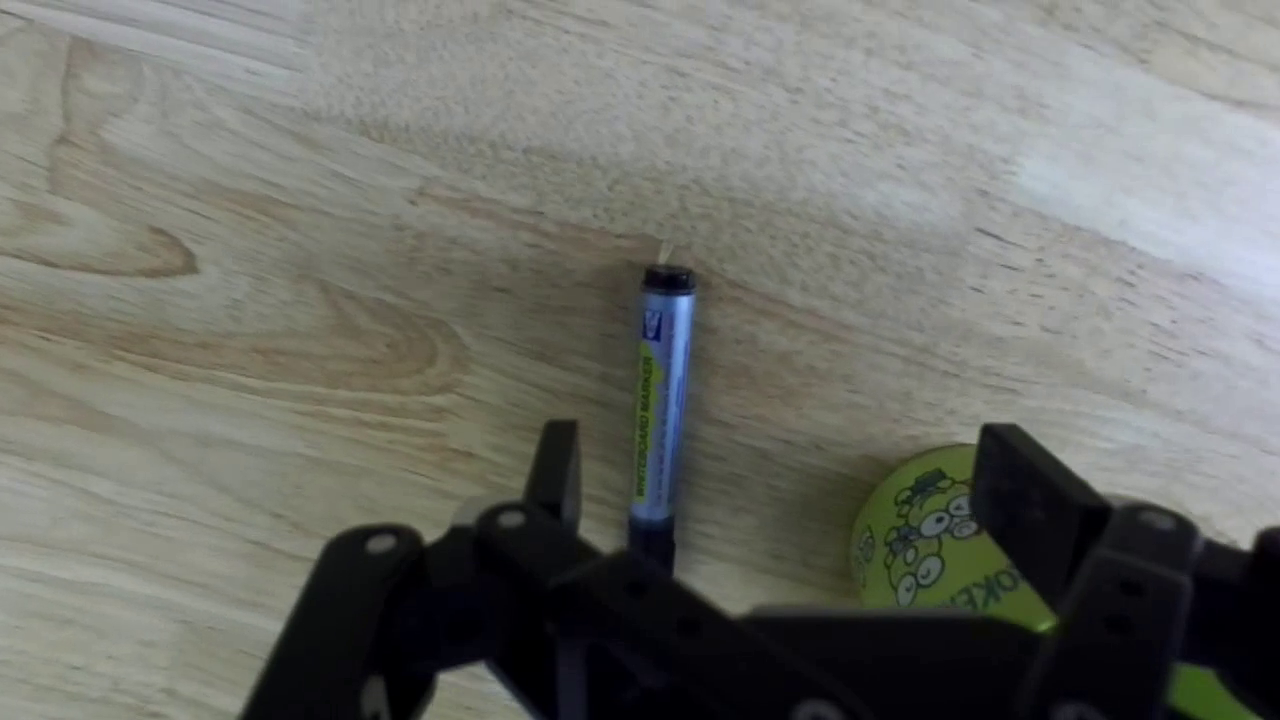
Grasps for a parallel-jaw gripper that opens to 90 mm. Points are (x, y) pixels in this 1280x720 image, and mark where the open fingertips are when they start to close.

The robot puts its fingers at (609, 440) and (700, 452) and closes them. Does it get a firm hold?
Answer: Yes

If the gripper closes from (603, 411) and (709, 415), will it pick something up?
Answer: Yes

